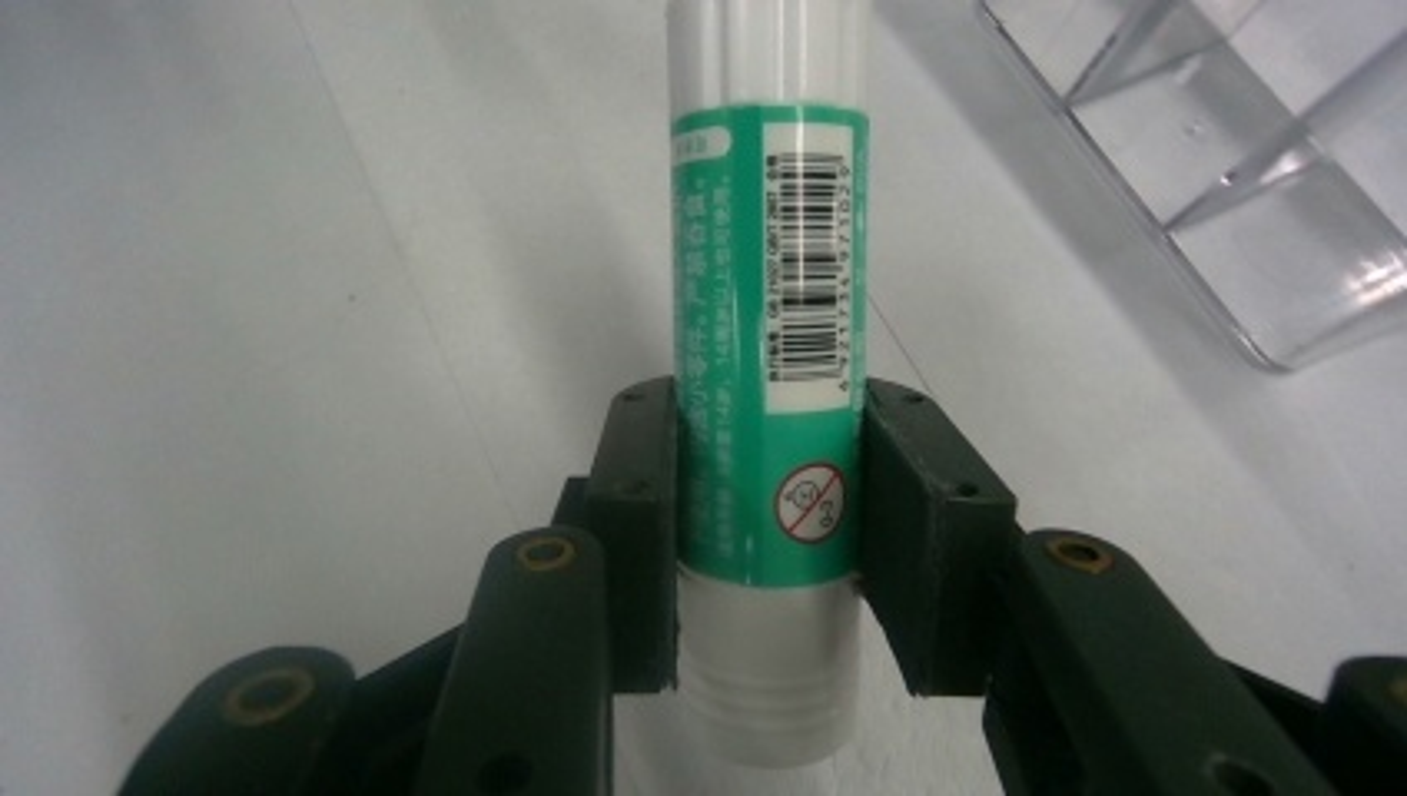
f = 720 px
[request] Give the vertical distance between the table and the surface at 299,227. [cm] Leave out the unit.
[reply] 0.0
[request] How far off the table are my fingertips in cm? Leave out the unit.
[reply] 4.0
